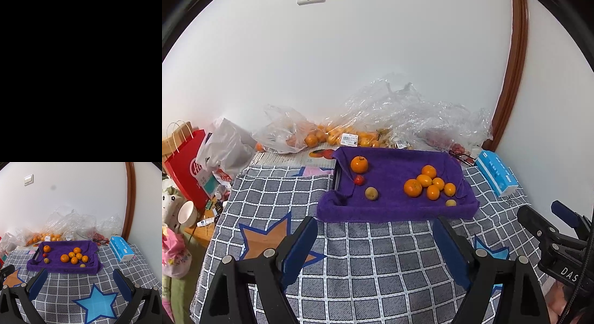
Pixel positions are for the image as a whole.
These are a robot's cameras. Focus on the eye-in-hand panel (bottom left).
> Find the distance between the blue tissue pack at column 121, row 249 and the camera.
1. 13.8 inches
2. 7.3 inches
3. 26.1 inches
1
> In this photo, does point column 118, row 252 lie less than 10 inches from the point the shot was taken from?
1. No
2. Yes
1
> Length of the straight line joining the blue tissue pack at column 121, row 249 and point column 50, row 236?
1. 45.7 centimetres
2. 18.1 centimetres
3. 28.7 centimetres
1
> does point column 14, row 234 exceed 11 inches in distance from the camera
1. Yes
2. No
1
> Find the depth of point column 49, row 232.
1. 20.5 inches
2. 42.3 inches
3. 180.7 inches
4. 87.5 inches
1
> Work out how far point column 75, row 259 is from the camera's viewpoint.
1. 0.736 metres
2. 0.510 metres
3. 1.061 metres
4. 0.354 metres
4
